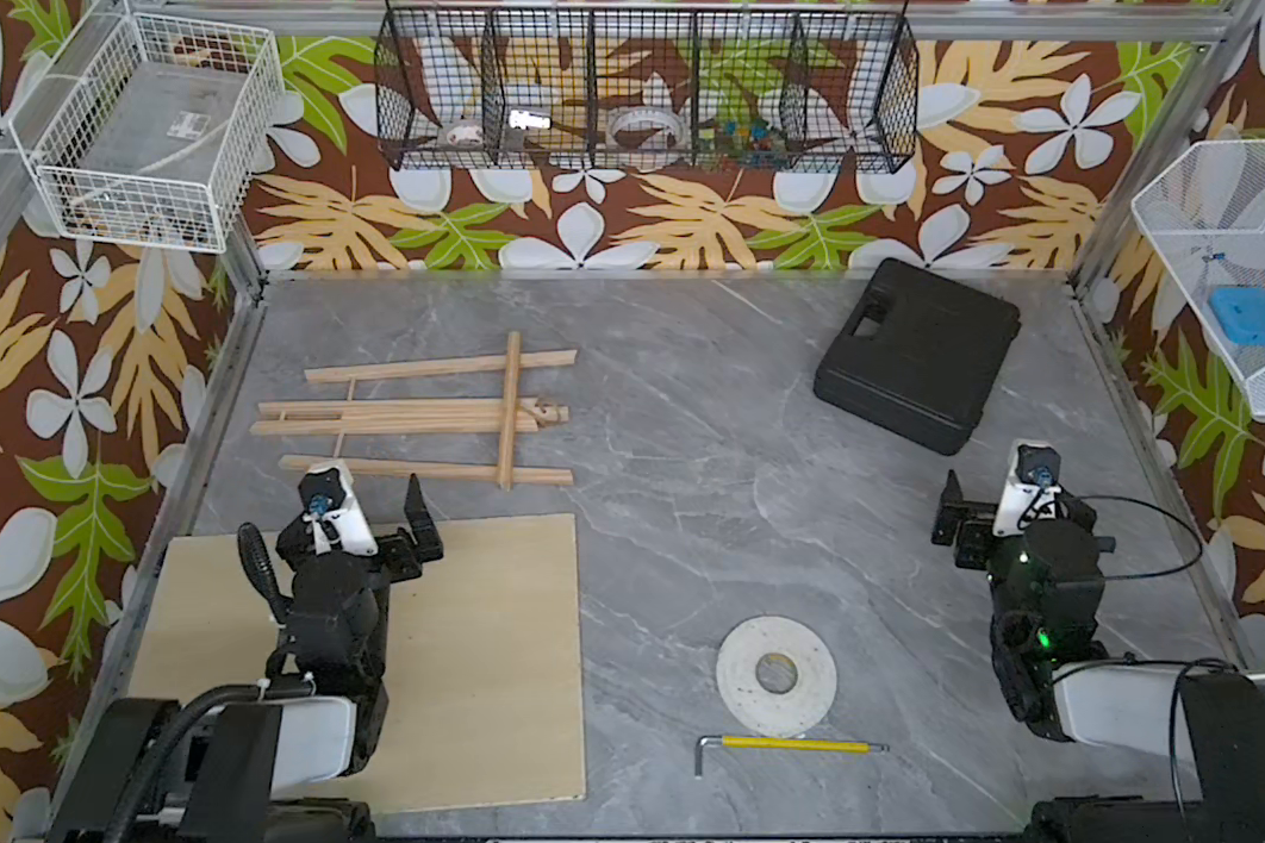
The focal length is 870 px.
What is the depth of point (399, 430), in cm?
107.2
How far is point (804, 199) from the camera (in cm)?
117.4
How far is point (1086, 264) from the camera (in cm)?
123.7
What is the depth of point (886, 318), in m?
1.113
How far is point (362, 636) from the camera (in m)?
0.702
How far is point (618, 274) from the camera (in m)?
1.269
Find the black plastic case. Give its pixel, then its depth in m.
(916, 337), 1.096 m
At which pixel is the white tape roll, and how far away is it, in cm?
(761, 711), 85.4 cm
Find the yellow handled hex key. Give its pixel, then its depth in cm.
(720, 741), 83.7 cm
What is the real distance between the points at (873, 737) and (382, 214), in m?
0.873
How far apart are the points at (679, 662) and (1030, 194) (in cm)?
76.9
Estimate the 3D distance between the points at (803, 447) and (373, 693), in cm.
57.3
